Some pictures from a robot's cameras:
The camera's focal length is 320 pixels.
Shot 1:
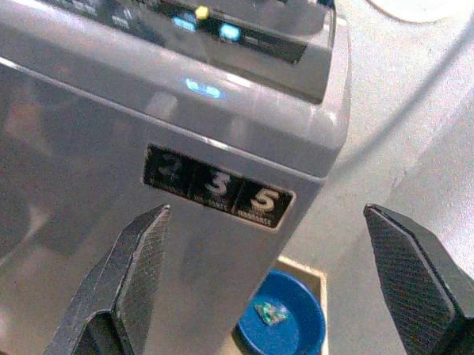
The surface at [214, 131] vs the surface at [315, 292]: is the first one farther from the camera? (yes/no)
no
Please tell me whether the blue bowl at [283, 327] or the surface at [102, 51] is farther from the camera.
Probably the blue bowl at [283, 327].
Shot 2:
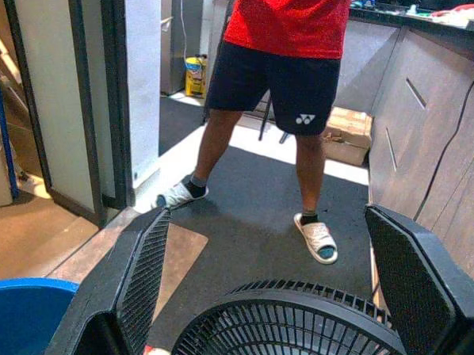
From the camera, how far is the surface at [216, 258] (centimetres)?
It's roughly 114.1 centimetres from the lens.
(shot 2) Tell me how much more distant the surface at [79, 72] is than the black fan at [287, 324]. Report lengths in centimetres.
Around 59.7 centimetres, I think.
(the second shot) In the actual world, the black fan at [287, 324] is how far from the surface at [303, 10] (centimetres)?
Best guess: 84.0 centimetres.
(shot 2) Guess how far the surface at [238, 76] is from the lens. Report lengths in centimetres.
103.2 centimetres, roughly.
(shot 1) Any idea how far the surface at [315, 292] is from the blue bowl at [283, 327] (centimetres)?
I get 16.1 centimetres.
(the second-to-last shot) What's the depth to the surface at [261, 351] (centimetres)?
Close to 84.6 centimetres.
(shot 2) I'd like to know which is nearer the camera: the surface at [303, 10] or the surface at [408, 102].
The surface at [303, 10] is nearer.
